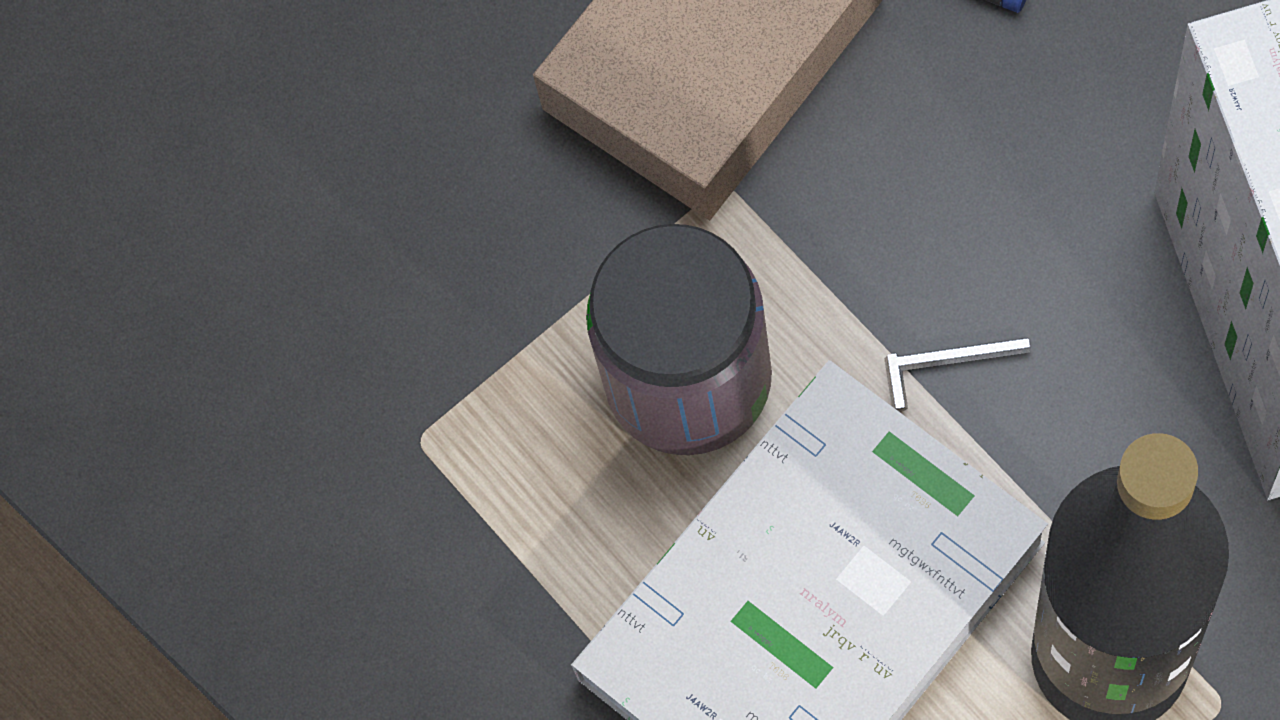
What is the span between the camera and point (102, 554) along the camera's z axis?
1.521 m

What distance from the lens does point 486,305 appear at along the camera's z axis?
154.8 cm

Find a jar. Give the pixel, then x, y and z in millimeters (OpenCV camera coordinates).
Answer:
[680, 339], at (19, -10, 1411)

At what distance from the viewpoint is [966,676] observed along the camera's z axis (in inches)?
57.64

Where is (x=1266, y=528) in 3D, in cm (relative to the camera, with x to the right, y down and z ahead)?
(30.4, 8.2, 147.6)

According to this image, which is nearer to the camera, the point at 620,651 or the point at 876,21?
the point at 620,651

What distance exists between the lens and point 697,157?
1.516m

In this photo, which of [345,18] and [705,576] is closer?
[705,576]

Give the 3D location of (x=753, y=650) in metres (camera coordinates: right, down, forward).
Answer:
(0.054, 0.138, 1.442)

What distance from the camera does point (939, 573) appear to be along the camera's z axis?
144.7 centimetres

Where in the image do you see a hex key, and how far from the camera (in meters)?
(943, 358), 1.510 meters

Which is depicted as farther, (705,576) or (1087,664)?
(705,576)

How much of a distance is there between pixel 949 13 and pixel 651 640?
374 millimetres

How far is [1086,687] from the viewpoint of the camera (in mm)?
1379

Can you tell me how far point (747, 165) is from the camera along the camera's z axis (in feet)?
5.087

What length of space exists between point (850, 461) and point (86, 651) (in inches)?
43.59

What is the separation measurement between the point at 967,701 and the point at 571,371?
0.259 m

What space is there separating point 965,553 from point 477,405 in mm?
260

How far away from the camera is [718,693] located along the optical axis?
143.7 cm
